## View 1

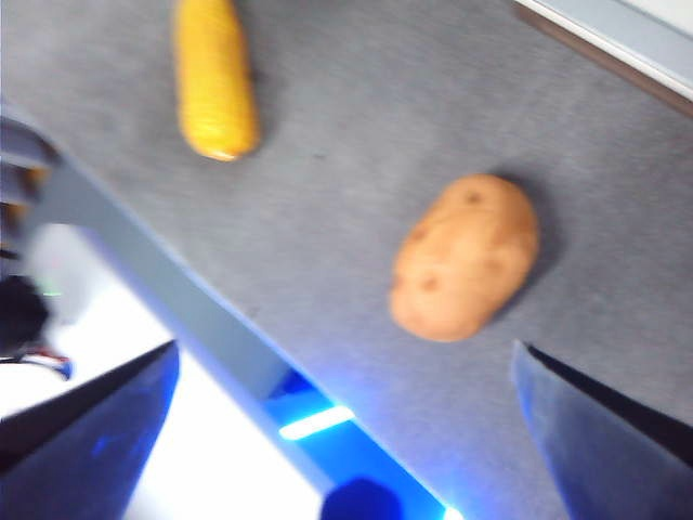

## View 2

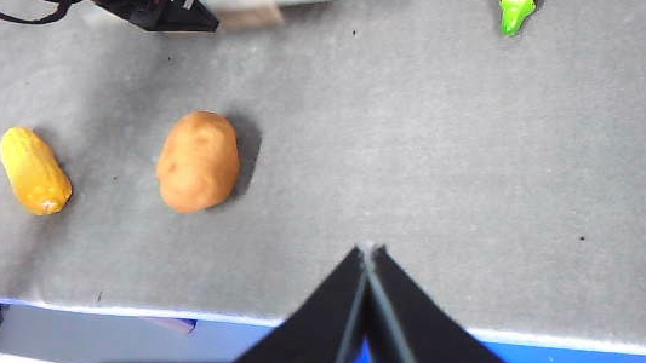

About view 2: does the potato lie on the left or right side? left
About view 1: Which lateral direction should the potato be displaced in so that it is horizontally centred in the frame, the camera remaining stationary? left
